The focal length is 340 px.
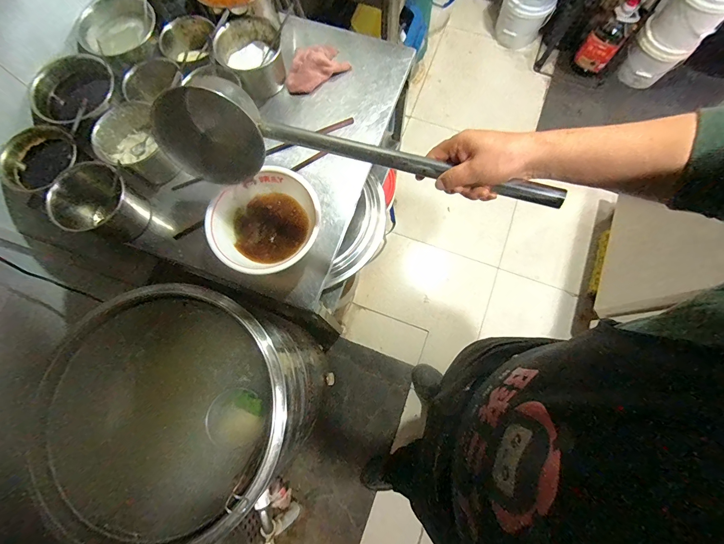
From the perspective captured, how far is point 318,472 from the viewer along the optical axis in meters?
1.240

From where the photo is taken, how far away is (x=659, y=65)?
1.552 meters

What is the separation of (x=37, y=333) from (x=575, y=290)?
1777mm

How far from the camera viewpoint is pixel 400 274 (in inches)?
57.29

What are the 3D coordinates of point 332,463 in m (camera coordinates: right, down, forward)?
(-0.108, 0.713, 1.256)

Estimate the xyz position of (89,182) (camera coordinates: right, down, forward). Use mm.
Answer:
(-514, -168, 637)

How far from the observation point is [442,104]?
1.649 meters

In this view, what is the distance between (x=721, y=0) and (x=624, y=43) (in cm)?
29.2

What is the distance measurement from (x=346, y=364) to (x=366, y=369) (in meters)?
0.083

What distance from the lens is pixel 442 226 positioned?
145.1 cm

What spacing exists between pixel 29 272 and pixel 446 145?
34.88 inches

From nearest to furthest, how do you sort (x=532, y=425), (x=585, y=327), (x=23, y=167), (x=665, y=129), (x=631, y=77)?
(x=532, y=425)
(x=665, y=129)
(x=23, y=167)
(x=585, y=327)
(x=631, y=77)

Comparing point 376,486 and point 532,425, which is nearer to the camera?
point 532,425

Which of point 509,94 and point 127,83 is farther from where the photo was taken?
point 509,94

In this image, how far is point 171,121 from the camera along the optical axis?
523 mm

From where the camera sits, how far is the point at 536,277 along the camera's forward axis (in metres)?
1.443

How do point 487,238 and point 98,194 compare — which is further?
point 487,238

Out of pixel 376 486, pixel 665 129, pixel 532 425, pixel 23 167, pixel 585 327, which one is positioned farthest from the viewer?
pixel 585 327

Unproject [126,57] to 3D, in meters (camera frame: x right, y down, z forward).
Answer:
(-0.478, -0.433, 0.685)

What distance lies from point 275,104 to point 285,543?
4.572 feet

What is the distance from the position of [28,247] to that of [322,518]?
1.214m

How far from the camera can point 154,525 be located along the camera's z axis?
0.623 metres

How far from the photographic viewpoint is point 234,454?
738mm
